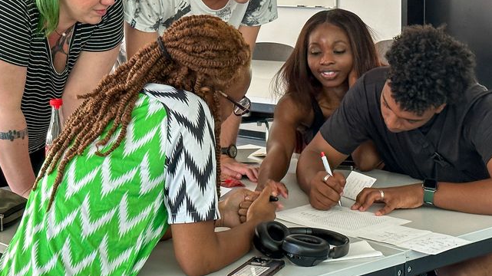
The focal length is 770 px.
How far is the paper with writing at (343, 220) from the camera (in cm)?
211.5
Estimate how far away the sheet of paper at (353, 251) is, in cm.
178.9
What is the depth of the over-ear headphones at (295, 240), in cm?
175.6
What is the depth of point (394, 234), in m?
1.949
